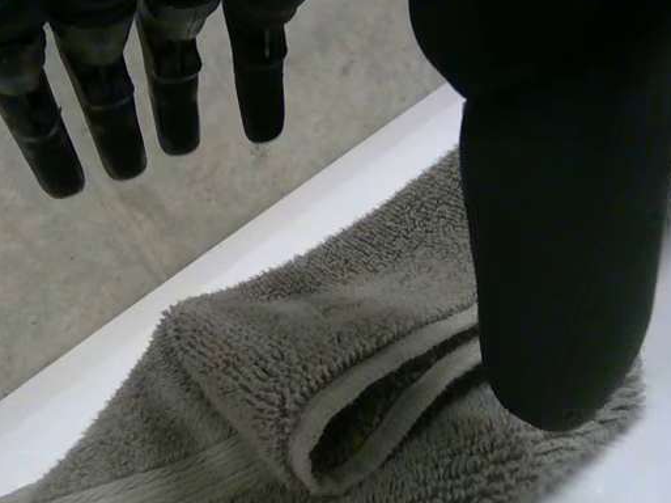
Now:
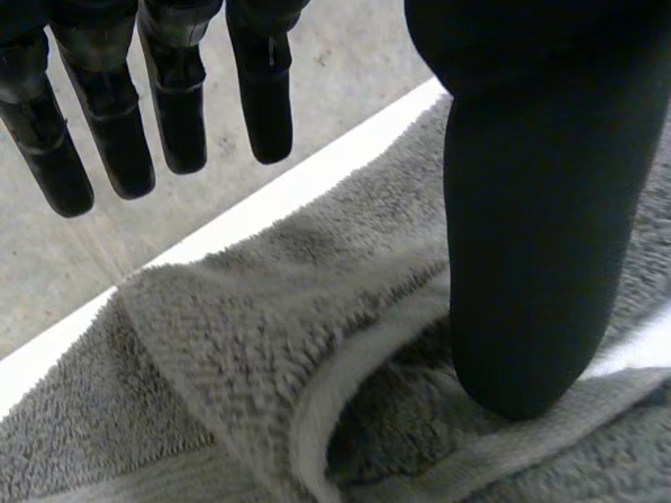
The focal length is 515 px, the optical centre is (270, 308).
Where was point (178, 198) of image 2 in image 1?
[216, 204]
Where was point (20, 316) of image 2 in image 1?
[77, 315]
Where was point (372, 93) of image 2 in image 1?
[393, 98]
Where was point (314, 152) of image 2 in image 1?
[340, 156]
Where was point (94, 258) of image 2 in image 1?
[142, 261]
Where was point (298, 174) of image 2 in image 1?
[327, 178]
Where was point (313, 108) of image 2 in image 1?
[338, 114]
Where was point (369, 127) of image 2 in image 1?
[392, 131]
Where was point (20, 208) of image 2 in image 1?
[76, 218]
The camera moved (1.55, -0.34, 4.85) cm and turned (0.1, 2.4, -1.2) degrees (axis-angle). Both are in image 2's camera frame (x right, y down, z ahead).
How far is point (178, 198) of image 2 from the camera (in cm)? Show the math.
Same point in image 1: (216, 204)
Lens distortion: small
Corrected for the turn = (216, 204) rotated by (-0.1, -2.4, 1.2) degrees = (196, 203)
Parallax in x = 196 - 178 = 18 px
Pixels from centre = 196 - 270 = -74 px
Depth = (focal length * move right - pixels from centre * move ahead) / parallax = (515 * 1.55 - (-74) * 4.85) / 18 = (798.25 - (-358.9)) / 18 = 1157.15 / 18 = 64.3 cm
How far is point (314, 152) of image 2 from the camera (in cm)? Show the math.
Same point in image 1: (340, 156)
Lens distortion: small
Corrected for the turn = (340, 156) rotated by (-0.1, -2.4, 1.2) degrees = (321, 159)
Parallax in x = 321 - 314 = 7 px, too small to triangulate
Depth by eye ~ 73.0 cm
